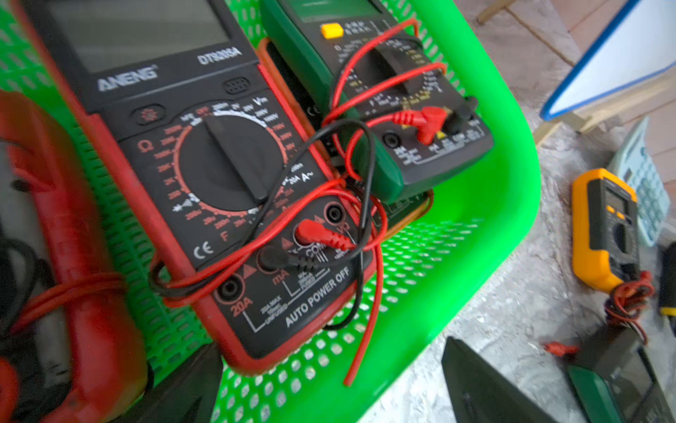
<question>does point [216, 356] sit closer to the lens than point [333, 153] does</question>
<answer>Yep.</answer>
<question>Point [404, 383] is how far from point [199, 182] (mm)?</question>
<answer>206 millimeters.</answer>
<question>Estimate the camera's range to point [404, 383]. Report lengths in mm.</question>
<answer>194 millimeters.</answer>
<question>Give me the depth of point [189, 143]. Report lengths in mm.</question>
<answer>96 millimeters.</answer>
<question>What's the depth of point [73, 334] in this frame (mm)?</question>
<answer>102 millimeters.</answer>
